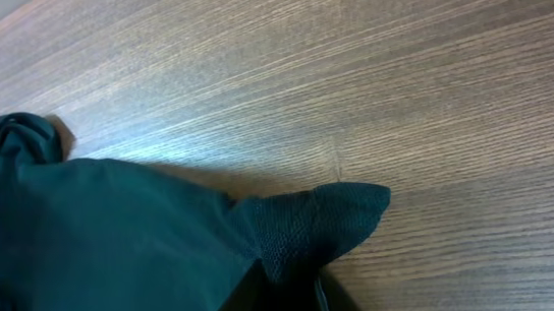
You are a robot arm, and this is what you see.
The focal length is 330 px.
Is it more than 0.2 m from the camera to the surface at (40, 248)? Yes.
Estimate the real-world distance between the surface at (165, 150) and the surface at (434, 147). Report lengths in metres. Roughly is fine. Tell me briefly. Around 0.21 m.
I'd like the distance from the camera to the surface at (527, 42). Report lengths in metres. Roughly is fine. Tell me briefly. Depth: 0.19 m.
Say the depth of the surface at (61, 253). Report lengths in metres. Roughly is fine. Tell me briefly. The camera is 0.32 m from the surface at (61, 253).
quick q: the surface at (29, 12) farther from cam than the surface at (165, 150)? Yes.
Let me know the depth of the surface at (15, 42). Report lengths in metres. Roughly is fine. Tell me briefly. The surface at (15, 42) sits about 0.42 m away.
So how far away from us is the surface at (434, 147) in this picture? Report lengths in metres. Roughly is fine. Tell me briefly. The camera is 0.20 m from the surface at (434, 147).
